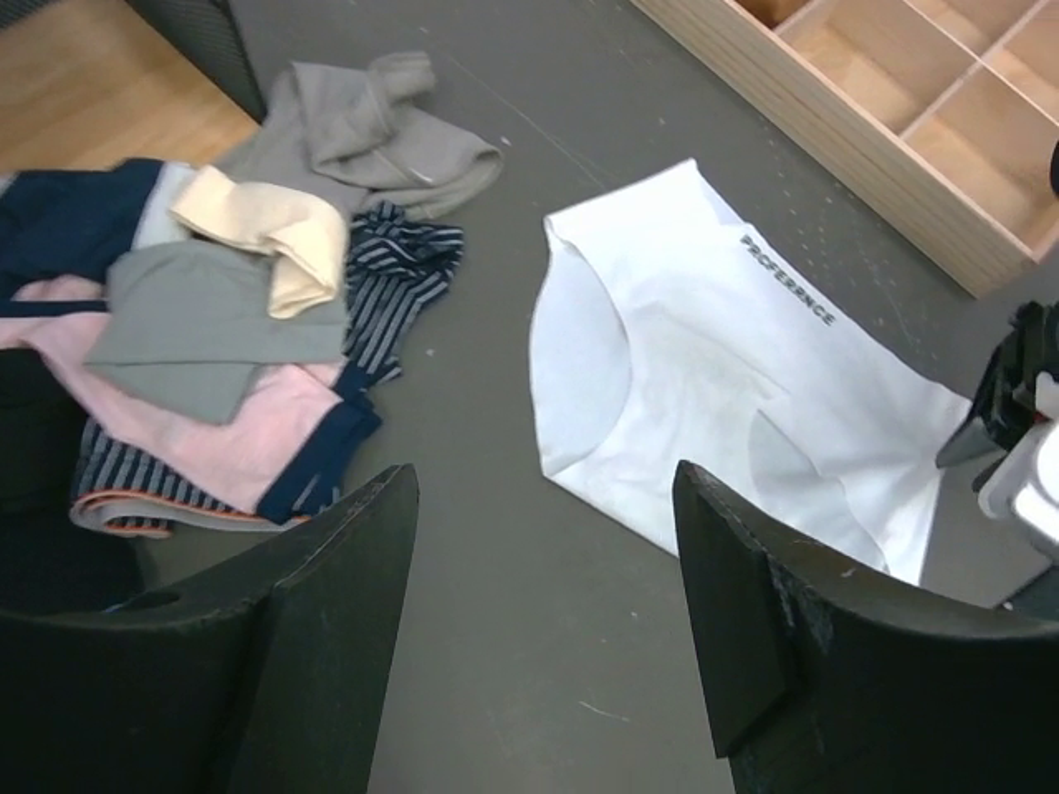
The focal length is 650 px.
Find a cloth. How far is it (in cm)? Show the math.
Pixel: (682, 346)
Edge pixels: (551, 259), (917, 579)
Span in the image = √((917 - 551)² + (579 - 259)²) = 486 px
Real span ≈ 28.8 cm
Distance = focal length × real span / span in the image = 650 × 28.8 / 486 = 38.5 cm
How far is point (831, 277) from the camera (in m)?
0.430
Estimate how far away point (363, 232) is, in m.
0.358
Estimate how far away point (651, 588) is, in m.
0.350
